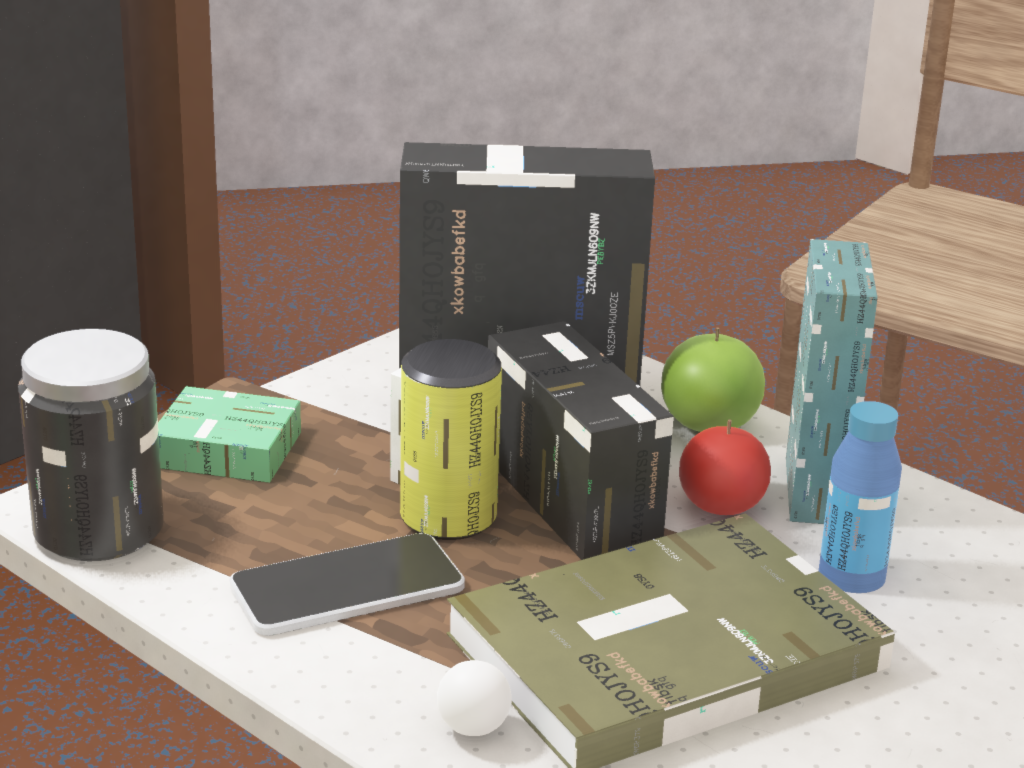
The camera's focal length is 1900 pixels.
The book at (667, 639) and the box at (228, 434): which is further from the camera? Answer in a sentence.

The box lies farther out.

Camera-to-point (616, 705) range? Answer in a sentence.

Its depth is about 1.08 m.

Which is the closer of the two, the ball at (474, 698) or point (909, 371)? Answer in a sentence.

The ball at (474, 698) is in front.

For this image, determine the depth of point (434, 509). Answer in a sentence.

Its depth is about 1.26 m.

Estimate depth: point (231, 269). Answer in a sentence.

The camera is 3.38 m from point (231, 269).

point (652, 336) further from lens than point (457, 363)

Yes

